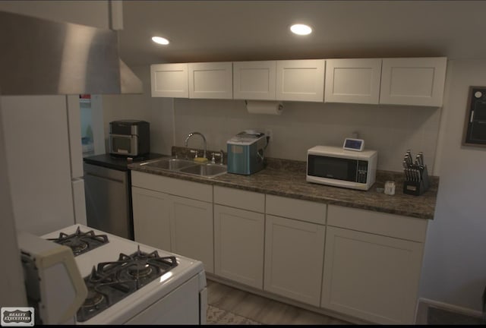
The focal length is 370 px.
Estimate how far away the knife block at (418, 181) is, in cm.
252.3
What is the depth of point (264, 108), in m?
3.045
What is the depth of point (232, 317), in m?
2.660
